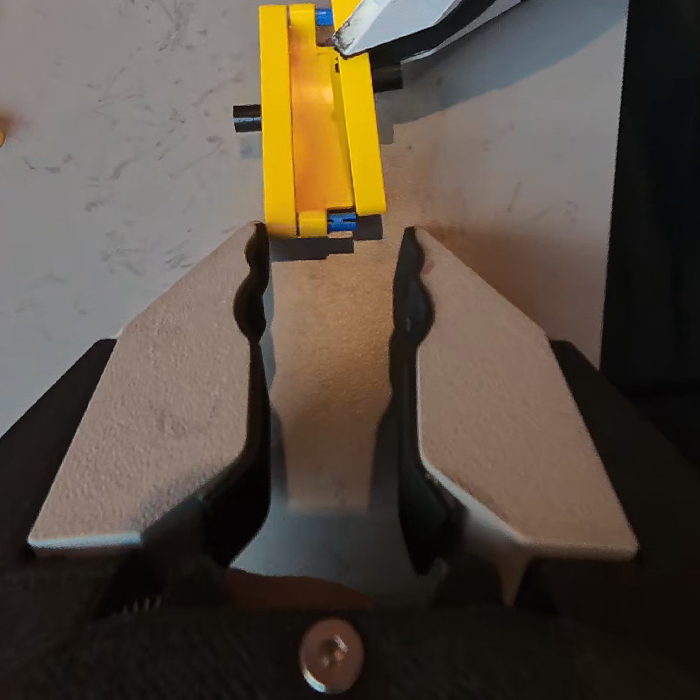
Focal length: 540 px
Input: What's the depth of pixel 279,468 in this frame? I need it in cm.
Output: About 14.5 cm.
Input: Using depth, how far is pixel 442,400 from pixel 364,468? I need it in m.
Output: About 0.067 m.
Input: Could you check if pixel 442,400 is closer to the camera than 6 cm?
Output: No.
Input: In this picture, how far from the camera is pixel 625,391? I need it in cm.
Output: About 26.3 cm.
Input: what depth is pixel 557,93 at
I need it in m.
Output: About 0.159 m.
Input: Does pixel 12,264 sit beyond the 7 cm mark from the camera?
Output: Yes.
